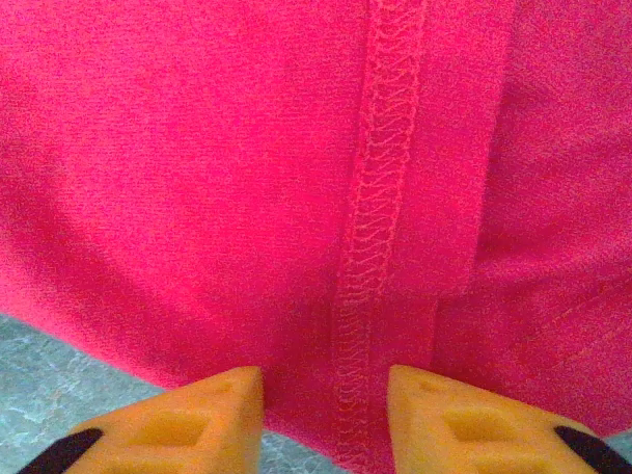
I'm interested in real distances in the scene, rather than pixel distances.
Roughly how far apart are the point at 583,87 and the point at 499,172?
0.019 m

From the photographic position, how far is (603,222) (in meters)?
0.076

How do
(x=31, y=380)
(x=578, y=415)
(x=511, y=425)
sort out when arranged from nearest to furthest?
(x=511, y=425), (x=578, y=415), (x=31, y=380)

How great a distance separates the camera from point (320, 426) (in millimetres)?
96

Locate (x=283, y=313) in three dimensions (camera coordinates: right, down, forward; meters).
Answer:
(-0.007, 0.017, 0.089)

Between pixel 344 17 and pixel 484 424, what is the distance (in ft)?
0.247

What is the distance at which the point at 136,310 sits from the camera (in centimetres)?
9.7

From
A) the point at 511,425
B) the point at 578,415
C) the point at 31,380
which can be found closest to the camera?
the point at 511,425

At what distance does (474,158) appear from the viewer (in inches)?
2.93

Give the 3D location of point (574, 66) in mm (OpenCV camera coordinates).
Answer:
(44, -29, 68)

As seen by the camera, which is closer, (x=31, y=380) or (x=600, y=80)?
(x=600, y=80)

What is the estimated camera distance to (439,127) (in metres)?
0.074

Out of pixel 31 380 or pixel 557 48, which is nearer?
pixel 557 48

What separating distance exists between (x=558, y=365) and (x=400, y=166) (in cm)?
5.3

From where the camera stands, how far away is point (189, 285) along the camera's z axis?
0.299ft

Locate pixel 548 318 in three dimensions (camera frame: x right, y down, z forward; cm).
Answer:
(4.8, 1.7, 8.3)

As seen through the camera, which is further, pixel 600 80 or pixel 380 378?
pixel 380 378

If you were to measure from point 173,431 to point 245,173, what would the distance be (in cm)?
4.9

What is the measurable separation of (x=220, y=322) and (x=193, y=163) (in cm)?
3.6

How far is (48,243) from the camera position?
3.66 inches

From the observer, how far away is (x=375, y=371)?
0.092 m

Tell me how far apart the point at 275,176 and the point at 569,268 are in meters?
0.061

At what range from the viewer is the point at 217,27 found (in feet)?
0.240
